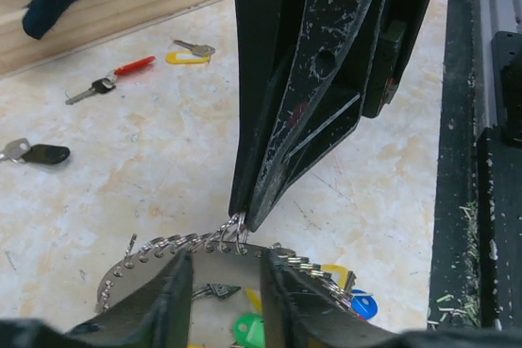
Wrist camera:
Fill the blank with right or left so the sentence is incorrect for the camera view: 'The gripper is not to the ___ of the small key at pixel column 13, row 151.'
Right.

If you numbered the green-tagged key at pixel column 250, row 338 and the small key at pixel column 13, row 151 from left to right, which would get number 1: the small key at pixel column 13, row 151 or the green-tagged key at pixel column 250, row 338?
The small key.

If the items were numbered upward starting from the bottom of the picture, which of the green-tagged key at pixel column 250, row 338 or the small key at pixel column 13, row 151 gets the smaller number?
The green-tagged key.

